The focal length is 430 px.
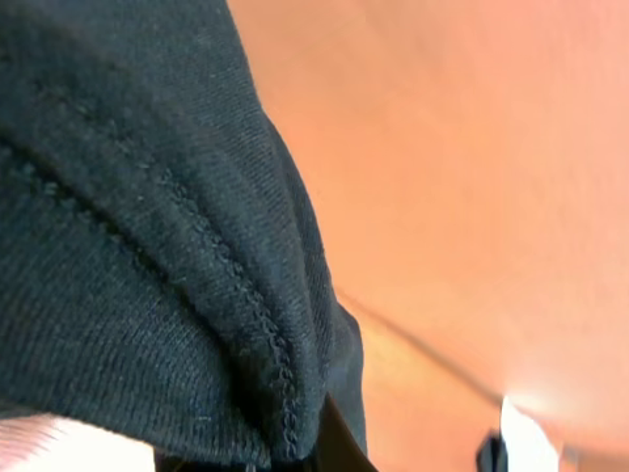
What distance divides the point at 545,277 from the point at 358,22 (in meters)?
0.288

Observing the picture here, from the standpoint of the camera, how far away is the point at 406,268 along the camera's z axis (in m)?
0.437

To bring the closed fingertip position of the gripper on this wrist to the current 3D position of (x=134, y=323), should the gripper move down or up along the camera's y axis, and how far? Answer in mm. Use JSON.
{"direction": "up", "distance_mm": 22}

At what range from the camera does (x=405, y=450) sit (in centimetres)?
54.6

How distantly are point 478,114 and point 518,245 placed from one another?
0.481 ft

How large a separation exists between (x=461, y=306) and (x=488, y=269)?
0.093 meters

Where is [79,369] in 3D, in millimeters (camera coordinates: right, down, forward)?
(-30, 17, 53)

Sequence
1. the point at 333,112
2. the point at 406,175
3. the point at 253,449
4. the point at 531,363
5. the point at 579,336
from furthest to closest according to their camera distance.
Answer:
the point at 531,363
the point at 579,336
the point at 406,175
the point at 333,112
the point at 253,449

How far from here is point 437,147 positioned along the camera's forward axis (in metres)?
0.289

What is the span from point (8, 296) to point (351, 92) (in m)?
0.245

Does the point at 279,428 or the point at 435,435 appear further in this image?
the point at 435,435

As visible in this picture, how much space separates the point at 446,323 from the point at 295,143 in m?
0.330

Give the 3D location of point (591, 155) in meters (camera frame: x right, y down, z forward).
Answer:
(0.165, -0.048, 0.265)

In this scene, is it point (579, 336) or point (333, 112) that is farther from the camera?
point (579, 336)

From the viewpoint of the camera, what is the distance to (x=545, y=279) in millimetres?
397

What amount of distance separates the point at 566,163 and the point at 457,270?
165 mm

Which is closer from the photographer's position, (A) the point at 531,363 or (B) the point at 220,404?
(B) the point at 220,404

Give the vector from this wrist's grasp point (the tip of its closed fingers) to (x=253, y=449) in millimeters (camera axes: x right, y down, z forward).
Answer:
(-1, -4, -35)

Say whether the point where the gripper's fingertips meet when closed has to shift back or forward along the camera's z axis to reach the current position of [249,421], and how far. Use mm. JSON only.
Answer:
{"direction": "back", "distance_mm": 28}

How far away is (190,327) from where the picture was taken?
6.2 centimetres

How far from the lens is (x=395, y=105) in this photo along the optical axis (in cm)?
26.7

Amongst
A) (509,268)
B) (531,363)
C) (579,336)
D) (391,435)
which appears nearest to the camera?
(509,268)

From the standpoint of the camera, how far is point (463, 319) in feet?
1.691

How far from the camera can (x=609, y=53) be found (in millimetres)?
212

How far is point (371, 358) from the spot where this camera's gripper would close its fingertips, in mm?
465

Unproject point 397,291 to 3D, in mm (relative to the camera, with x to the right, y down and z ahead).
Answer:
(93, 63, 491)

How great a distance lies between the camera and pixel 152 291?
0.059 metres
